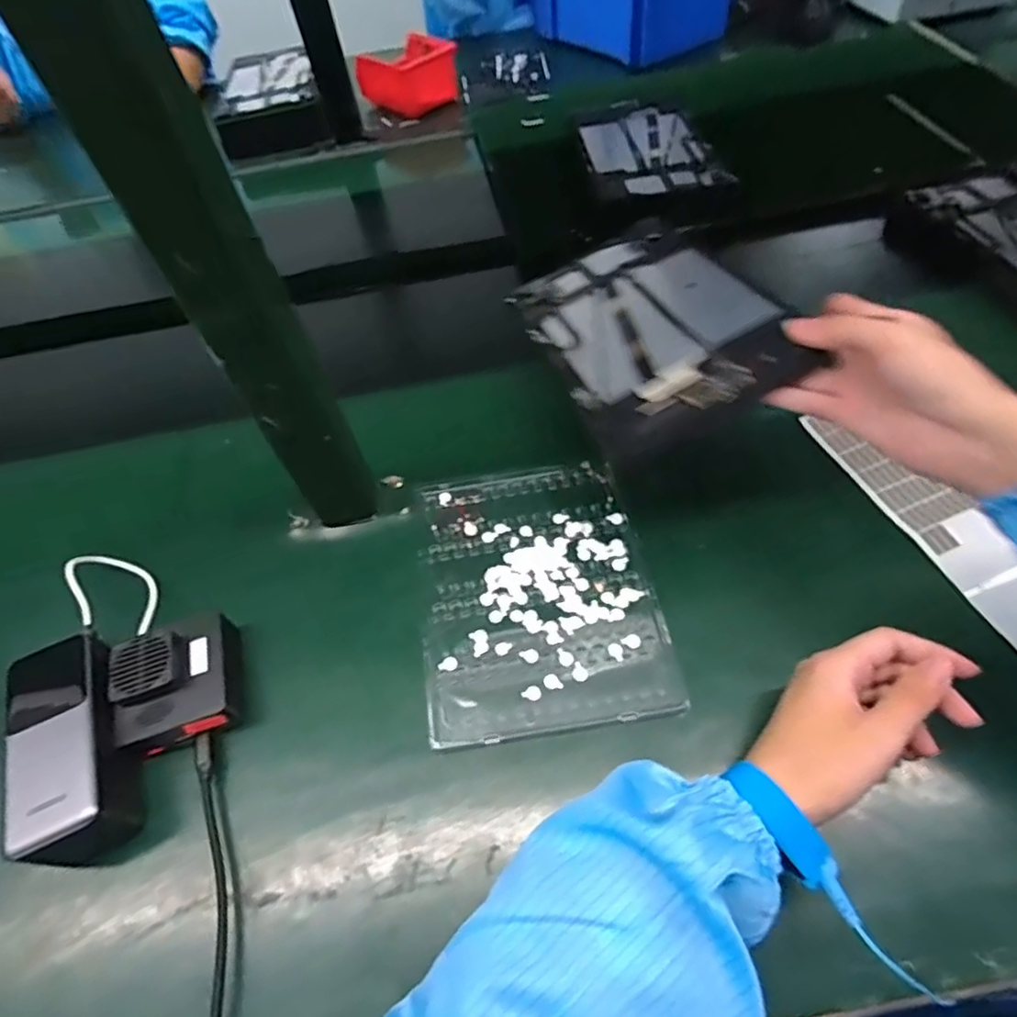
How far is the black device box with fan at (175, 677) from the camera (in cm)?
40.6
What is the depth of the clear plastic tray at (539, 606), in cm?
44.2
